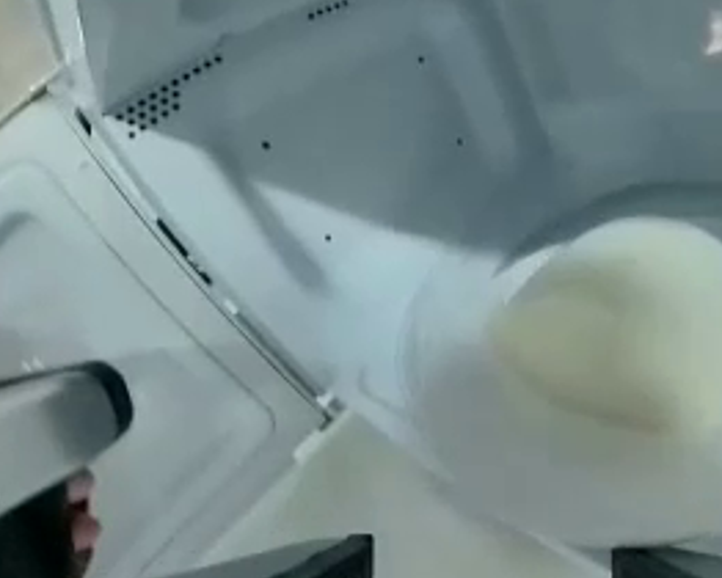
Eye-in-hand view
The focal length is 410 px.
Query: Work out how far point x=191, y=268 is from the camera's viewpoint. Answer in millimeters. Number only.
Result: 224
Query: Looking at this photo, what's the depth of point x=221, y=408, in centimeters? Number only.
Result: 24.6
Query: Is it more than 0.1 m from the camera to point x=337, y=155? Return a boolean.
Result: true
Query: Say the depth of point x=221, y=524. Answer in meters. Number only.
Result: 0.247
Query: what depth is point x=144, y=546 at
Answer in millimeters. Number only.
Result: 231
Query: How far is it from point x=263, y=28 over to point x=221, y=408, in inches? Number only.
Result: 8.1
